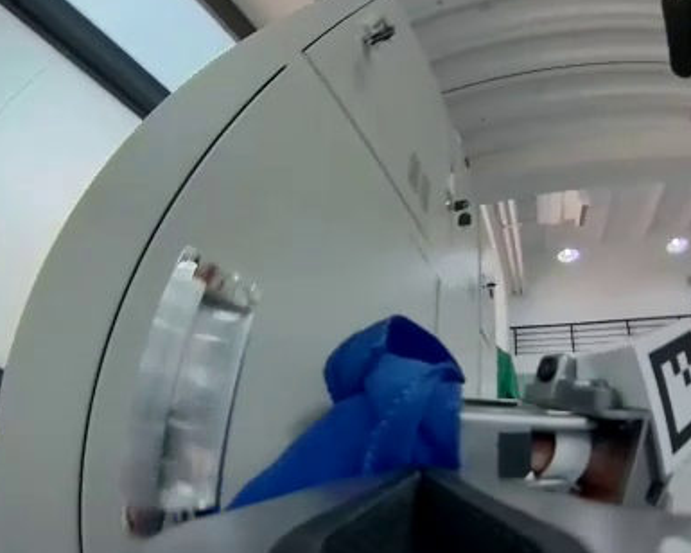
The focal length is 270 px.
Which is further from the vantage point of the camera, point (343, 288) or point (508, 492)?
point (343, 288)

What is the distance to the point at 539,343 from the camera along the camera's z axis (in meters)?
4.998

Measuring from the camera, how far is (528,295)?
519.7 centimetres

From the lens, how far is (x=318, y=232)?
18.8 cm

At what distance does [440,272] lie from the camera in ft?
1.260

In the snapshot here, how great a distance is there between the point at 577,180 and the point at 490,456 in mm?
2021

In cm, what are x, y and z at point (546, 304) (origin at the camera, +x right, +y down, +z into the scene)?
(437.1, 45.3, 490.5)

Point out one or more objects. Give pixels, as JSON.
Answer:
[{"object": "cloth", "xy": [381, 415]}]

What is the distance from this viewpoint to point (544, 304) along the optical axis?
4933 millimetres

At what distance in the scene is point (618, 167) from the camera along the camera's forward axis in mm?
1145

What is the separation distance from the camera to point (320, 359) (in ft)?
0.547

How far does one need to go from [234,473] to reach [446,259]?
0.395m

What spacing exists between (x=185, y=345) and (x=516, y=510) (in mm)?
127

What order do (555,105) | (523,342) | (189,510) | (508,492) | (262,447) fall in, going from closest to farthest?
(508,492) → (189,510) → (262,447) → (555,105) → (523,342)

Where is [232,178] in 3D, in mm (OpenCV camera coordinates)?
(-58, -51, 141)

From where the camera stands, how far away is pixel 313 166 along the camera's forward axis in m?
0.194

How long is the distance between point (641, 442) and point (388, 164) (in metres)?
0.317

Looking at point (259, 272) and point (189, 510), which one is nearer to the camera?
point (189, 510)
